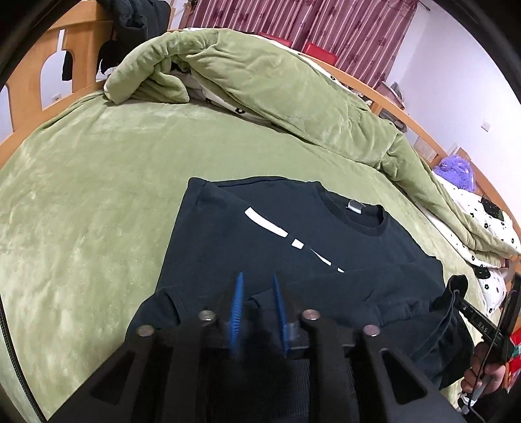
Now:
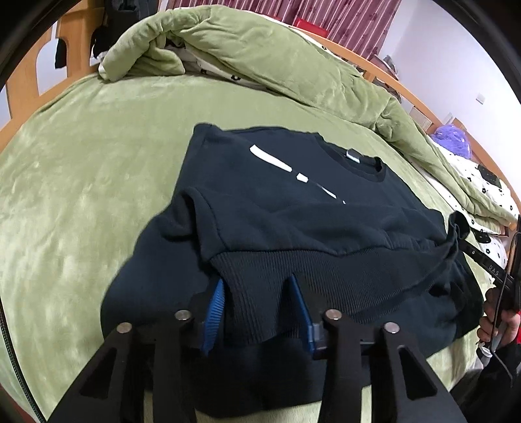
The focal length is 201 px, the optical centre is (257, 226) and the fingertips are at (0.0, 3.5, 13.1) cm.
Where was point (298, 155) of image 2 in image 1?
[296, 214]
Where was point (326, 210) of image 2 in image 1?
[318, 287]
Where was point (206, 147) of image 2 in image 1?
[199, 209]
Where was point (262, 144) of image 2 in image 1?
[258, 204]
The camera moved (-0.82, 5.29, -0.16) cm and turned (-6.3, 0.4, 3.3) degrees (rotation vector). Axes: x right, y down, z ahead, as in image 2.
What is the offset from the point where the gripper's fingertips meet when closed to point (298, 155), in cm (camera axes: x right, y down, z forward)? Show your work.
Match in image 1: (296, 214)
Lens distortion: too large to triangulate
Depth by eye ≈ 27.4 cm
Right of the camera ≈ 5.9 cm
Down from the camera ≈ -10.3 cm
Offset = (right, down, depth) - fingertips = (5.9, -10.3, 27.4) - (0.0, 3.5, 13.1) = (5.9, -13.8, 14.3) cm
Is that point where the fingertips would close? no
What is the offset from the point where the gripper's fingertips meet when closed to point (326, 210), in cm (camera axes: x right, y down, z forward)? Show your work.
Match in image 1: (318, 287)
Lens distortion: too large to triangulate
Depth by eye ≈ 20.0 cm
Right of the camera ≈ 7.2 cm
Down from the camera ≈ -1.7 cm
Offset = (right, down, depth) - fingertips = (7.2, -1.7, 20.0) - (0.0, 3.5, 13.1) = (7.2, -5.2, 6.9) cm
Is that point where the fingertips would close? no
